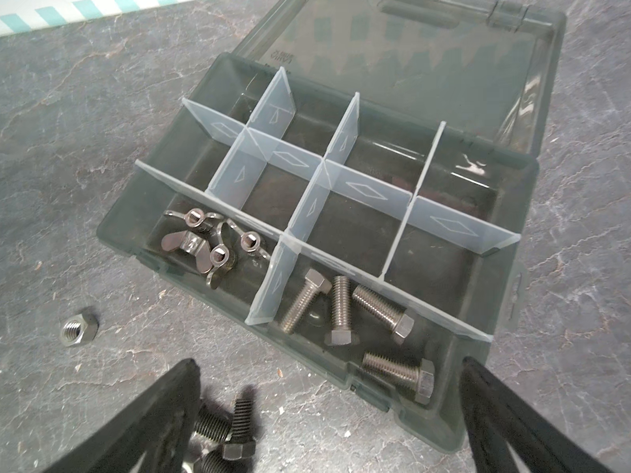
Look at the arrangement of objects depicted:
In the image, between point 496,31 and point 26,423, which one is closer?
point 26,423

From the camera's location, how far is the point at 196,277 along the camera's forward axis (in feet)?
0.776

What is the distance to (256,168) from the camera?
10.12 inches

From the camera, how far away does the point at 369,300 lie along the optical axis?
0.209 meters

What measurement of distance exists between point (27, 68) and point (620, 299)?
0.702 m

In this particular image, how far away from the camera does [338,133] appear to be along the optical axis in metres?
0.207

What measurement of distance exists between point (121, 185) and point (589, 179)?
46.2 cm

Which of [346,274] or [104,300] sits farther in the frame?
[104,300]

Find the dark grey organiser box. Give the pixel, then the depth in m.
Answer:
(525, 196), 0.185 m

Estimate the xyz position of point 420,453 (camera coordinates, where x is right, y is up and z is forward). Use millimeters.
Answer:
(76, -146, 192)

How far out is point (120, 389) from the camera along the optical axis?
0.779 ft

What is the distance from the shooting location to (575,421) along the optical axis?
7.20 inches

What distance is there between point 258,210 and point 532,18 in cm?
35.3

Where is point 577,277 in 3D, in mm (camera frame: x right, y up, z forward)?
(214, -31, 206)

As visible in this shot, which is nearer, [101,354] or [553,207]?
[553,207]

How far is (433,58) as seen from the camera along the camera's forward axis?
0.279 m

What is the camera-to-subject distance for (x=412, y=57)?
0.284m

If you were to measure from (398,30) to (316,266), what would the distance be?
27.4 cm
